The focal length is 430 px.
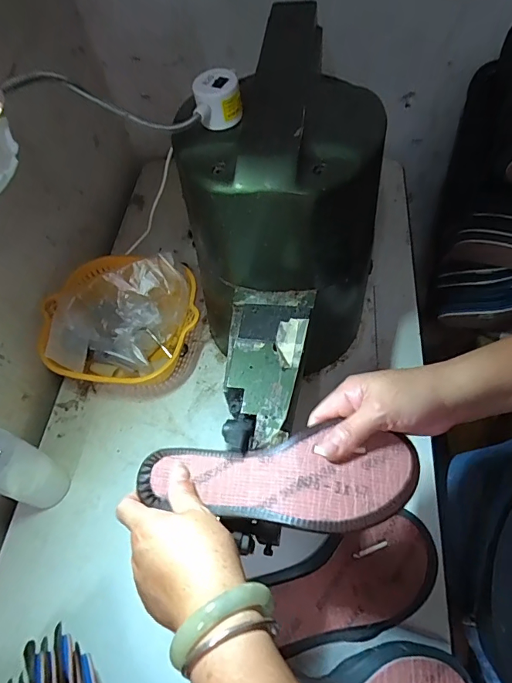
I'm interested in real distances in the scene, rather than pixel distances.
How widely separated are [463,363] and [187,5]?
0.624 m

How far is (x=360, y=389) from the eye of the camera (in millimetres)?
351

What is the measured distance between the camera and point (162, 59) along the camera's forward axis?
70.0 centimetres

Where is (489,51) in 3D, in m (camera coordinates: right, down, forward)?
(0.343, -0.426, 0.633)

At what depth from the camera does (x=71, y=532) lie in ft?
1.706

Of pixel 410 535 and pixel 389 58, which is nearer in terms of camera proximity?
pixel 410 535

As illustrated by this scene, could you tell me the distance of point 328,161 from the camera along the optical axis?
36.1cm

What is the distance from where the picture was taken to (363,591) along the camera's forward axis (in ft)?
1.495

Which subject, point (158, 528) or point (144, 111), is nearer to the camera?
point (158, 528)

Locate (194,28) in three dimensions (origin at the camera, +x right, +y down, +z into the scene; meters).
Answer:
(-0.091, -0.470, 0.646)

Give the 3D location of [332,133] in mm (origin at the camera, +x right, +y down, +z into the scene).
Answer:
(65, -177, 366)

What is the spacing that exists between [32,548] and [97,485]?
0.323ft

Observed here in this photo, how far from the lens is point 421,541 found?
478mm

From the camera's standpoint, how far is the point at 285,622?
1.478 ft

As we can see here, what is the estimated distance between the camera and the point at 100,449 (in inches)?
22.67

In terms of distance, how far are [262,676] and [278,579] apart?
10.47 inches

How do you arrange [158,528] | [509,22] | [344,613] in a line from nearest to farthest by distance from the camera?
1. [158,528]
2. [344,613]
3. [509,22]

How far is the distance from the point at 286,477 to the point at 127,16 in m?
0.702

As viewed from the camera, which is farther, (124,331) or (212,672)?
(124,331)

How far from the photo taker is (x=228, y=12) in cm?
60.3

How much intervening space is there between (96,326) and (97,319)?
0.41 inches

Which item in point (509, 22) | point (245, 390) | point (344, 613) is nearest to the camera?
point (245, 390)

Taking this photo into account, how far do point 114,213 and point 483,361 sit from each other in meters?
0.645
